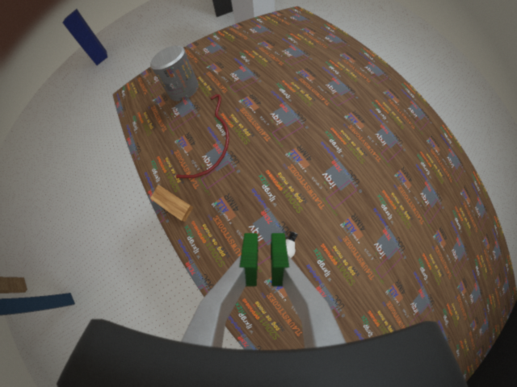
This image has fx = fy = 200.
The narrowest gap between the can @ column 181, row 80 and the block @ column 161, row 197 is 0.198 m.
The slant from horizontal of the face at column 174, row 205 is 0°.
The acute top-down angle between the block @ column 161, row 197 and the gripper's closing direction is 29°.
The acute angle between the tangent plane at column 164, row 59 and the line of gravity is 90°.
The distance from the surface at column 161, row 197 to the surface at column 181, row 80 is 0.233 m.
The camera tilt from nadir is 15°.
